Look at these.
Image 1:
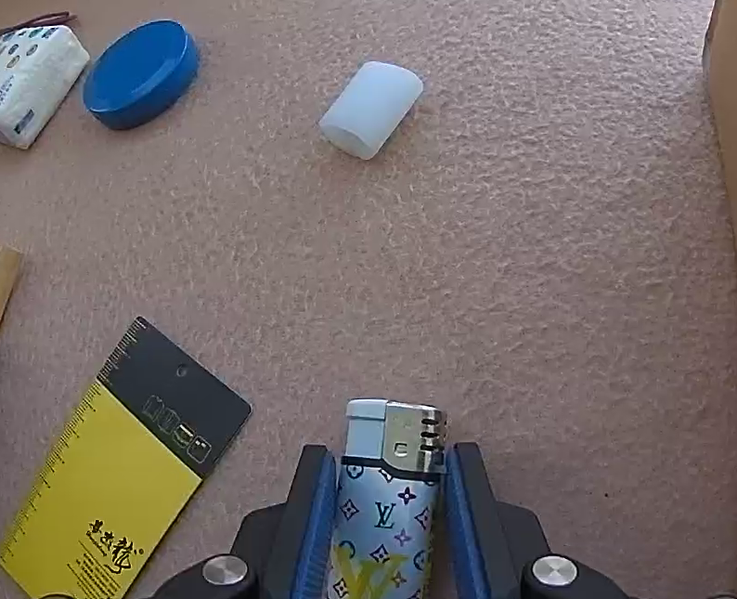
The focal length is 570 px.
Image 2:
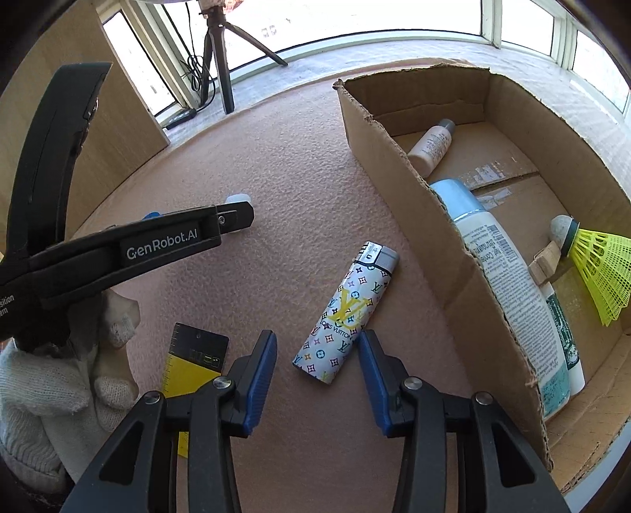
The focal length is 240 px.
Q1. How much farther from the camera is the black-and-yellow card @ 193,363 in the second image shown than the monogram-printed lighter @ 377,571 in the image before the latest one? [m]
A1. 0.032m.

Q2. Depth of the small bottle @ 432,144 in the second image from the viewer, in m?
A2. 0.137m.

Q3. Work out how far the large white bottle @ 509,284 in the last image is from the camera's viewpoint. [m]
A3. 0.085m.

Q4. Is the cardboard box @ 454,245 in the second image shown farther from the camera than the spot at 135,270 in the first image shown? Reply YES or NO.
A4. NO.

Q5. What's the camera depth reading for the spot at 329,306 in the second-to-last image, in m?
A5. 0.152m.

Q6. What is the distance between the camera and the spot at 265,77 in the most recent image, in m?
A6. 0.334m.

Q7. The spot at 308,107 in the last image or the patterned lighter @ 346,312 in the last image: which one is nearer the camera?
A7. The patterned lighter @ 346,312 in the last image.

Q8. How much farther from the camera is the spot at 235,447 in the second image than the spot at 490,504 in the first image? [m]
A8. 0.021m.

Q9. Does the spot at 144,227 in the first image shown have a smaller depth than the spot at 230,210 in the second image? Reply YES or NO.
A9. NO.

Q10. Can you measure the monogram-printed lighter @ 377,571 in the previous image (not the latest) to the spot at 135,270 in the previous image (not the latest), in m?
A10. 0.120m.

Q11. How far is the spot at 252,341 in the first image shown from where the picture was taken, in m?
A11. 0.154m.

